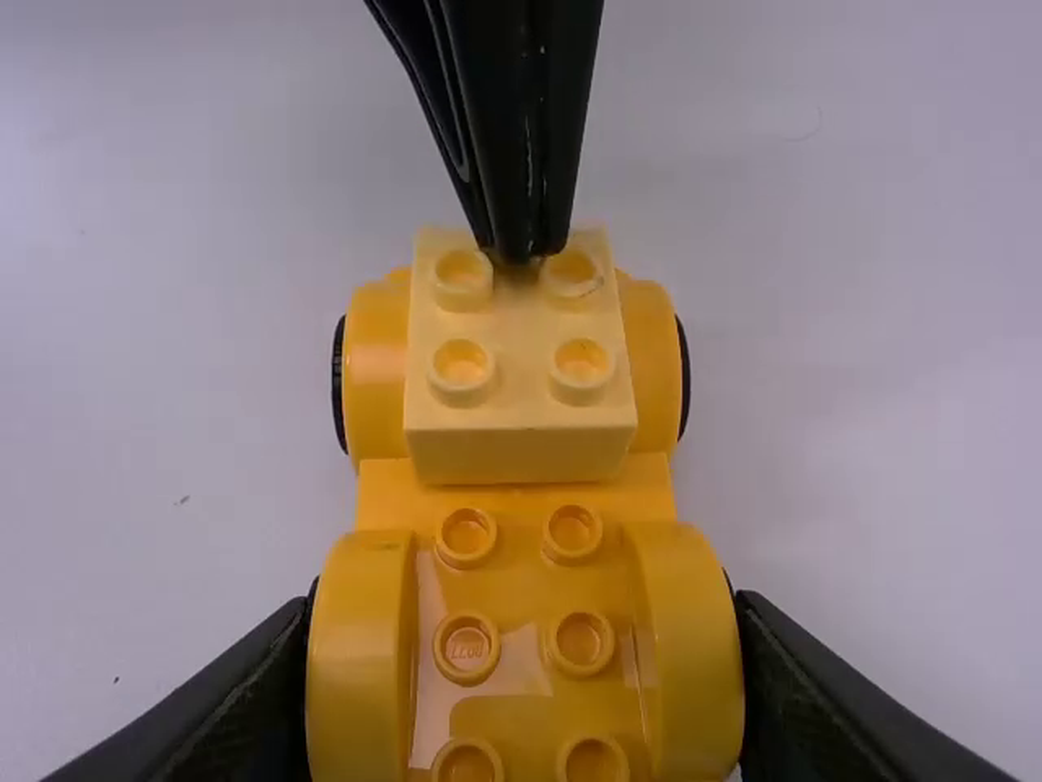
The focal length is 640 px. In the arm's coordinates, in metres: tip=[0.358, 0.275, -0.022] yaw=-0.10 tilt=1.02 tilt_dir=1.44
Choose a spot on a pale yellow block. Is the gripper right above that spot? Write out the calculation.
Pale yellow block: pixel (521, 367)
Going straight down, the gripper lands at: (527, 632)
Error right in the picture ≈ -0.002 m
Error up in the picture ≈ 0.030 m
Picture right, in the arm's axes = (cos(yaw), sin(yaw)) = (cos(-0.10), sin(-0.10)) = (0.995, -0.100)
Picture up, in the arm's axes = (-sin(yaw), cos(yaw)) = (0.100, 0.995)
Move = error right × picture right + error up × picture up = -0.002 × (0.995, -0.100) + 0.030 × (0.100, 0.995) = (0.001, 0.030) m
New position = tip + move = (0.358, 0.275) + (0.001, 0.030) = (0.359, 0.305) m
Length of the move = √(0.001² + 0.030²) = 0.030 m
Lined up (within 0.02 m)? 0.030 ≥ 0.02, so no
